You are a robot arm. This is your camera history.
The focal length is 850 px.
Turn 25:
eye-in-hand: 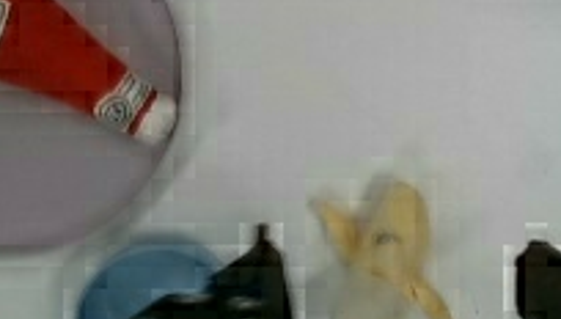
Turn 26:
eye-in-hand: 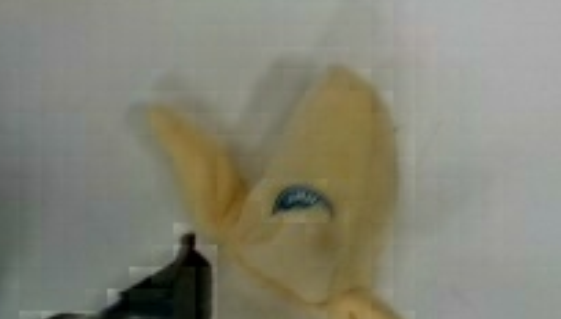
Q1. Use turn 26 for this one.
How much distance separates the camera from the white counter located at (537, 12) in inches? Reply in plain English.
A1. I'd estimate 11.2 inches.

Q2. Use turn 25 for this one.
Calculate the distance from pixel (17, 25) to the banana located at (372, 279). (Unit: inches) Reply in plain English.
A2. approx 11.1 inches

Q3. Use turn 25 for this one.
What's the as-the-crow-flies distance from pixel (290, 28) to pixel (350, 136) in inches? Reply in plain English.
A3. Straight line: 3.3 inches.

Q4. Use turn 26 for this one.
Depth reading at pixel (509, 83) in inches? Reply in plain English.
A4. That's 11.2 inches.

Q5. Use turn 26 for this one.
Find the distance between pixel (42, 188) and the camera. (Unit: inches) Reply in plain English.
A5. The camera is 11.3 inches from pixel (42, 188).

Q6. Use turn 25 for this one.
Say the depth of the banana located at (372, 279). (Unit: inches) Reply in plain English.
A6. Somewhere near 22.7 inches.

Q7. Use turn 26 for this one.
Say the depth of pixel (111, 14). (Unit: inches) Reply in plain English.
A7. It's 11.1 inches away.

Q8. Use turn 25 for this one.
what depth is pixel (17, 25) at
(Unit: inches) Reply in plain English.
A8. Roughly 19.8 inches.

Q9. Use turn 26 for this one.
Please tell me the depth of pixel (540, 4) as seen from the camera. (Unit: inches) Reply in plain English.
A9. Maybe 11.2 inches.

